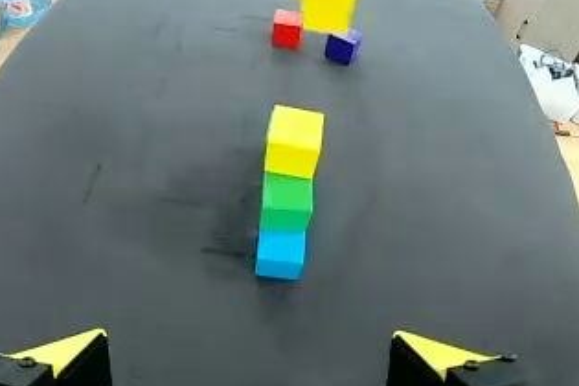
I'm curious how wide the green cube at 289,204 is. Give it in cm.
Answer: About 3.0 cm.
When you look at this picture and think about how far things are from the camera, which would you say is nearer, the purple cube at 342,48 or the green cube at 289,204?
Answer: The green cube.
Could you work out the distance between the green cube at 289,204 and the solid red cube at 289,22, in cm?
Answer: About 24.6 cm.
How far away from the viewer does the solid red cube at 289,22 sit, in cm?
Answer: About 38.5 cm.
